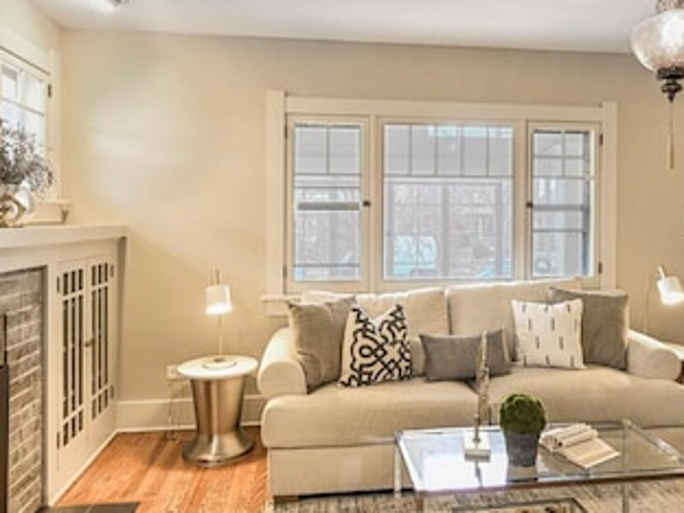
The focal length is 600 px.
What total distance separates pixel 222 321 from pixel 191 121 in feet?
4.24

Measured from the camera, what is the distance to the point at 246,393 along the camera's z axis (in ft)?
13.2

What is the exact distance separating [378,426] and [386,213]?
5.07 ft

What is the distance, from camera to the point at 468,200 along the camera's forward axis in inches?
158

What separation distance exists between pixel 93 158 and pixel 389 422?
97.2 inches

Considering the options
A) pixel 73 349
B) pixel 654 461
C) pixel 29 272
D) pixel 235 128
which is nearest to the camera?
pixel 654 461

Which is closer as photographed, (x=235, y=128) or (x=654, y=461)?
(x=654, y=461)

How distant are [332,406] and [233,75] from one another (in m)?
2.22

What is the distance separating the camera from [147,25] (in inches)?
147

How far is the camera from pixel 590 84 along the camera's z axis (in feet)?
13.3

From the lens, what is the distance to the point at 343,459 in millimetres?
2936

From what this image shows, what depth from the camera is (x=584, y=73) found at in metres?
4.05

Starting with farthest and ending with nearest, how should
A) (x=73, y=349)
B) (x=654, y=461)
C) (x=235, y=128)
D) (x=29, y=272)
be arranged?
(x=235, y=128), (x=73, y=349), (x=29, y=272), (x=654, y=461)

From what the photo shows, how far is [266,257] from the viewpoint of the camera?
397 centimetres

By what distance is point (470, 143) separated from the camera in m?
4.00

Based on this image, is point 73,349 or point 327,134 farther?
point 327,134

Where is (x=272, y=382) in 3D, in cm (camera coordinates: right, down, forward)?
(-33, 61, 304)

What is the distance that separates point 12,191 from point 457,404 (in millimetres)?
2272

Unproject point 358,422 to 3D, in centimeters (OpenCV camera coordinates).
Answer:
(9, 79, 292)

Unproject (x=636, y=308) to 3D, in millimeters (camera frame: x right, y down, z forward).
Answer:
(2103, 360, 4125)

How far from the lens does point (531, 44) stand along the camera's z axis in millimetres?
3904

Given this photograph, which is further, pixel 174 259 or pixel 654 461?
pixel 174 259

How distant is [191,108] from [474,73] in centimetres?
188
